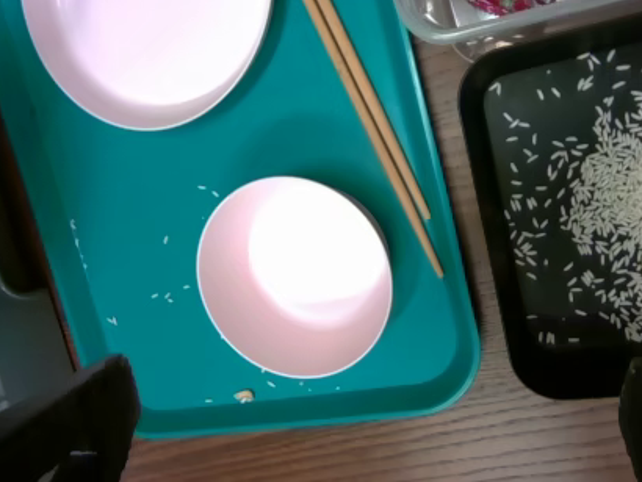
> Which of these two is further from the camera: the teal tray, the chopstick at (312, 5)?
teal tray
> What would you say the width of the pink-white plate at (292, 257) is (centimeters)?
12.5
> Please estimate how far the pink-white plate at (292, 257) lies from the chopstick at (312, 5). Report lengths in centimeters.
15.8
> Tell me how far into the scene the pink-white plate at (292, 257) sits, measured from the camera. Report lengths in centimeters.
33.4
